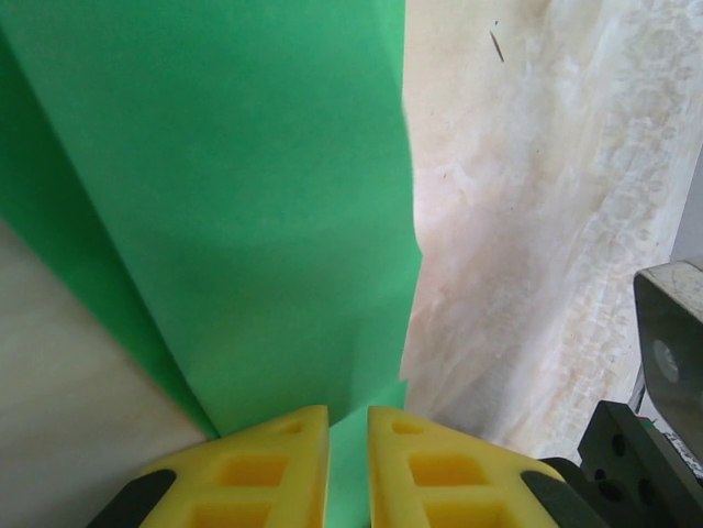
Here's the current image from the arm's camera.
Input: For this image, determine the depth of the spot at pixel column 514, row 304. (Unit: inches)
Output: roughly 6.3 inches
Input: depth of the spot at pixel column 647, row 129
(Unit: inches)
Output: roughly 9.3 inches
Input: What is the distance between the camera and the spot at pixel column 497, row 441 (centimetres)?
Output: roughly 18.7 centimetres
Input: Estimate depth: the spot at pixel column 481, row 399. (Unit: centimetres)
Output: roughly 16.2 centimetres
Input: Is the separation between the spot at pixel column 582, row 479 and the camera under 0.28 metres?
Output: yes
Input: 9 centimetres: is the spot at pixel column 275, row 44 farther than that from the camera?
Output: no
